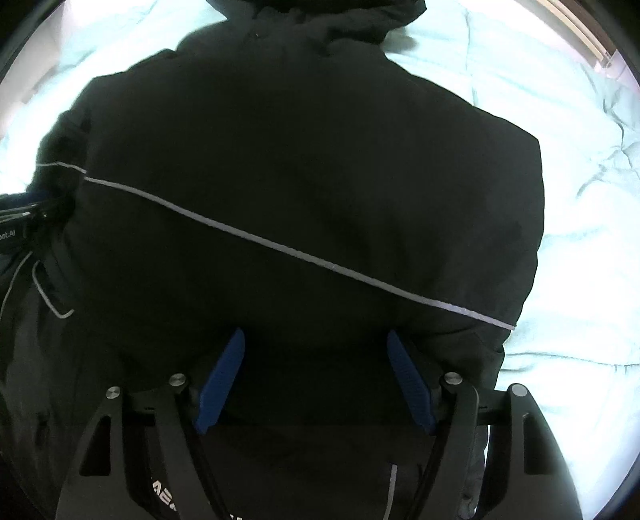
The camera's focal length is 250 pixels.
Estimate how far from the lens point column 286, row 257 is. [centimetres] About 10.7 centimetres.
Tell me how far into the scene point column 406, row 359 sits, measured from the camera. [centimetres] About 8.9 centimetres.
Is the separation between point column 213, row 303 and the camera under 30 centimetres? Yes.
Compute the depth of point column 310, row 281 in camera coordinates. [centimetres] About 10.7 centimetres.
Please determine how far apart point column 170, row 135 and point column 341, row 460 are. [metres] About 0.208 metres.
